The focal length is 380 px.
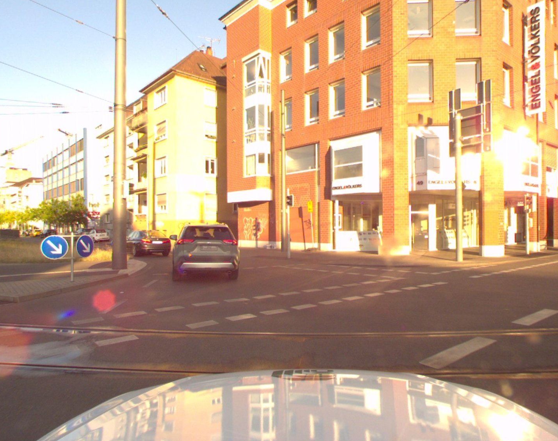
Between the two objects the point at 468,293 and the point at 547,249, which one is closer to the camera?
the point at 468,293

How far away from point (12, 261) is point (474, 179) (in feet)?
73.2

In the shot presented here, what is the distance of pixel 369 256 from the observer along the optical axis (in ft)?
58.8

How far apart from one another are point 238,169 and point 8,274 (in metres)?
16.8

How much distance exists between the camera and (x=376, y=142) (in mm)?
19647

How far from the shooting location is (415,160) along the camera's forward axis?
61.4 ft

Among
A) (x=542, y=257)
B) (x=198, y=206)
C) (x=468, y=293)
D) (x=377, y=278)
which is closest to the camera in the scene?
(x=468, y=293)

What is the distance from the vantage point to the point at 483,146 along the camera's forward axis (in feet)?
50.1

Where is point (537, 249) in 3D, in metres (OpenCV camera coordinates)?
(15.02, 1.68, 21.23)

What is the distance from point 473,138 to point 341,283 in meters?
10.1

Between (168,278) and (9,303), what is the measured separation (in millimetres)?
4097

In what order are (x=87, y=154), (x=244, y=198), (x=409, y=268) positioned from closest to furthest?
(x=409, y=268) → (x=244, y=198) → (x=87, y=154)

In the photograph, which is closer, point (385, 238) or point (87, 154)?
point (385, 238)

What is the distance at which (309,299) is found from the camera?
7.75 metres

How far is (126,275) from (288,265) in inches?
248

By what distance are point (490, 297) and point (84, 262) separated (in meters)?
15.7

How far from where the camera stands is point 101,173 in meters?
57.4

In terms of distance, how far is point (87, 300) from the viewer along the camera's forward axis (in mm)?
7868

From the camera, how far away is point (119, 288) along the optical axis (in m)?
9.22

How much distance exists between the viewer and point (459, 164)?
694 inches

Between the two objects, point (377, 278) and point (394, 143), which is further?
point (394, 143)

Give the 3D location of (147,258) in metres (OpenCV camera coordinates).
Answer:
(-6.73, 1.93, 19.84)

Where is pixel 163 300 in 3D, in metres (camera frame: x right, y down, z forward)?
(-2.31, 1.59, 7.73)
